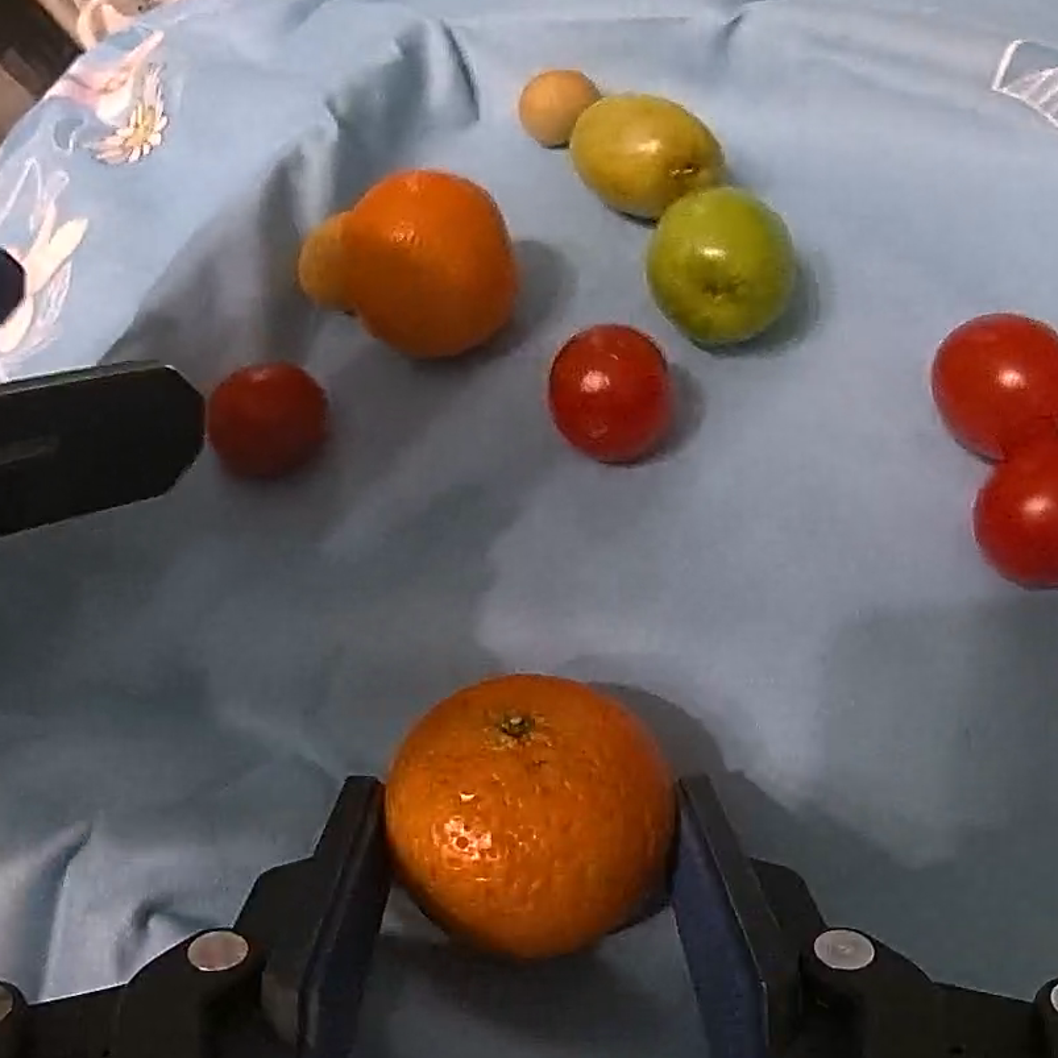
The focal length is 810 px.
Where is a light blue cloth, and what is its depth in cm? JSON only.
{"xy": [991, 92], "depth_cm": 17.5}
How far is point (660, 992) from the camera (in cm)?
11.0
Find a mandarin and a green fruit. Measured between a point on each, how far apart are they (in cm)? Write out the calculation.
Mandarin: at (530, 793), depth ≈ 9.7 cm
Green fruit: at (639, 152), depth ≈ 18.1 cm
Gap in the image plane ≈ 13.7 cm
Depth gap = 18.1 - 9.7 = 8.4 cm
Distance = sqrt(gap in the image plane^2 + depth gap^2) = sqrt(13.7^2 + 8.4^2) = 16.1 cm
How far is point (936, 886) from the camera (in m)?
0.110
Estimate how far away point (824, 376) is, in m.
0.165
